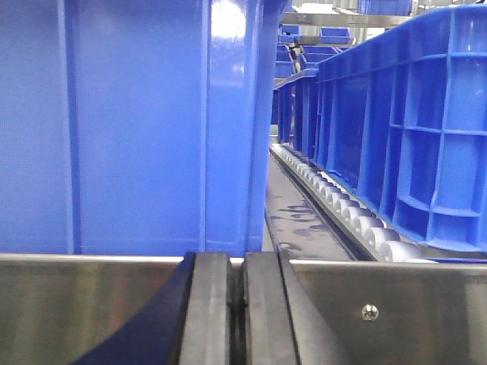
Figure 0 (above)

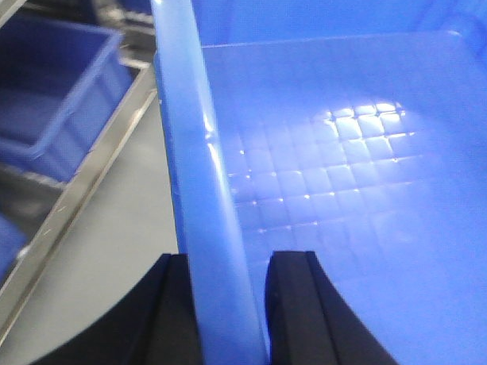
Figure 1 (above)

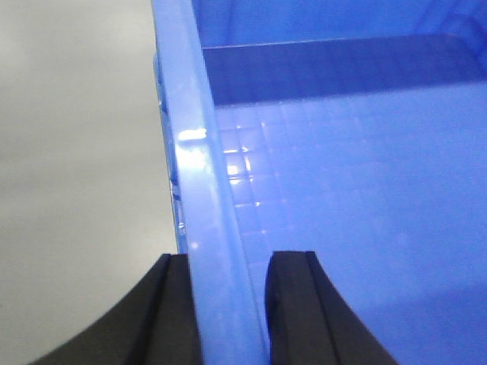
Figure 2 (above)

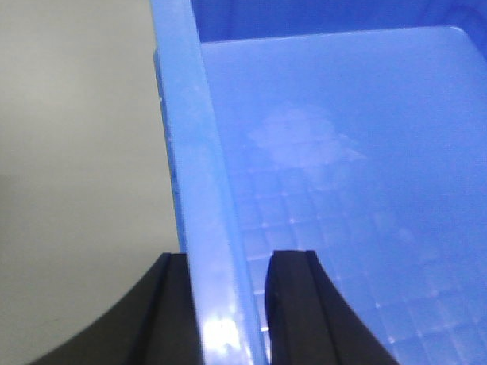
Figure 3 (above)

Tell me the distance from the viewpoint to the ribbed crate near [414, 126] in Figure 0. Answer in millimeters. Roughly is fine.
About 292 millimeters
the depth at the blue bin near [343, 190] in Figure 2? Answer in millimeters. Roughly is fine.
About 300 millimeters
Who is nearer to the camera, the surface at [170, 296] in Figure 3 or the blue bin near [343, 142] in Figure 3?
The surface at [170, 296] in Figure 3
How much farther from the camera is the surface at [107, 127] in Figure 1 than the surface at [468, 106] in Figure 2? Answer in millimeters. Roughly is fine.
661 millimeters
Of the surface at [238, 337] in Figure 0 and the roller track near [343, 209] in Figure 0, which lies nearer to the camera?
The surface at [238, 337] in Figure 0
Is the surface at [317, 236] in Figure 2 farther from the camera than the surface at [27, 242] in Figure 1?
No
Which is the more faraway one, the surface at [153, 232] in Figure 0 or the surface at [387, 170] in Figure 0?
The surface at [387, 170] in Figure 0
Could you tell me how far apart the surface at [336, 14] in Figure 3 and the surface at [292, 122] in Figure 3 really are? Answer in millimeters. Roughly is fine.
About 117 millimeters
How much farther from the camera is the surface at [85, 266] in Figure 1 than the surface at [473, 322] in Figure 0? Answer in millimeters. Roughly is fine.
776 millimeters
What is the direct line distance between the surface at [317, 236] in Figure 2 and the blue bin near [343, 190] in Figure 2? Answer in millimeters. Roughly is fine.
About 44 millimeters
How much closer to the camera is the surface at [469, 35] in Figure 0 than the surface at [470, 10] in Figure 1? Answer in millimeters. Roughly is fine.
147 millimeters
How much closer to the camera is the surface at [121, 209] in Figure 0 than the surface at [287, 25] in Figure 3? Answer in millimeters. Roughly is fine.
108 millimeters
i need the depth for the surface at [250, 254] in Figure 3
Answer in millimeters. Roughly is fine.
About 330 millimeters
